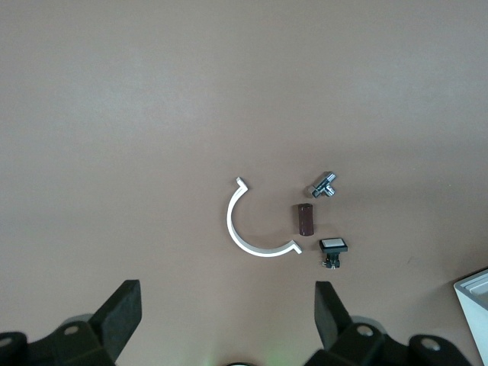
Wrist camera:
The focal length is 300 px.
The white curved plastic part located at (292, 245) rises 2 cm from the table.
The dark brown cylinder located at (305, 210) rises 2 cm from the table.
